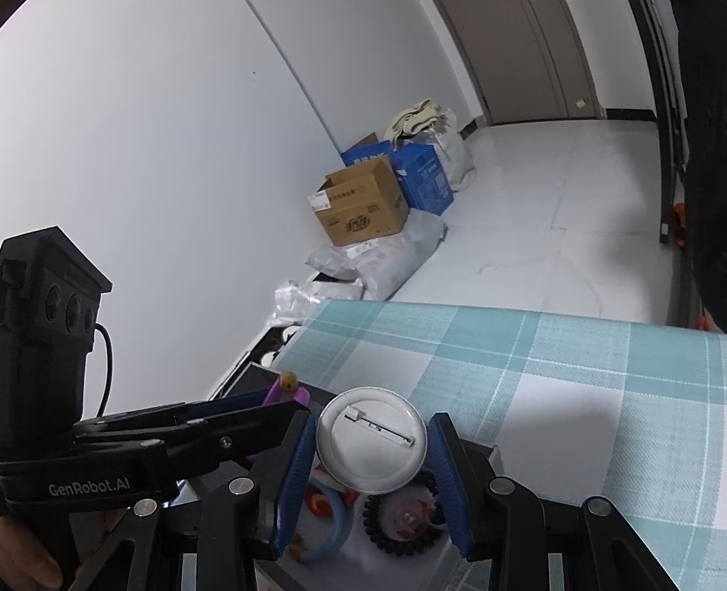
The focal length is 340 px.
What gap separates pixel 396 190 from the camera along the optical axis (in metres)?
1.093

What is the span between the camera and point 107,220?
0.689 metres

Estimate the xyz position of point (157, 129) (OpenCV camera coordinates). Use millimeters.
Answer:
(-590, -496, 749)

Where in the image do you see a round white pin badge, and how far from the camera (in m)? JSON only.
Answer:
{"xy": [372, 441], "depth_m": 0.112}

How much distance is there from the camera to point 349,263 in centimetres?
108.5

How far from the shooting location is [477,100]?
78.74 inches

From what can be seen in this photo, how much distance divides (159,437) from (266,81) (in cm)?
123.3

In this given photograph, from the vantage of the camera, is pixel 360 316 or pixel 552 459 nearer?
pixel 552 459

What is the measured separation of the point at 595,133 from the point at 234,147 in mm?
1823

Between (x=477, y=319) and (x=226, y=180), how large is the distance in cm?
94.0

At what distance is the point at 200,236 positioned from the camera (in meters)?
0.902

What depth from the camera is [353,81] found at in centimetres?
127.7

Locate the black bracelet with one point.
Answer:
[389, 542]

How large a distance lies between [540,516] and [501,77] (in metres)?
2.485

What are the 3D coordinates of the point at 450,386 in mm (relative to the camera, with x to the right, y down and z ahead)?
(59, 61, 217)

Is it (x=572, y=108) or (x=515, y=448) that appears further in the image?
(x=572, y=108)

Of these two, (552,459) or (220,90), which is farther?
(220,90)

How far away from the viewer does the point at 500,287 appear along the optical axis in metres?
0.872

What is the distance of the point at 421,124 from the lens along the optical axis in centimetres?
120.5
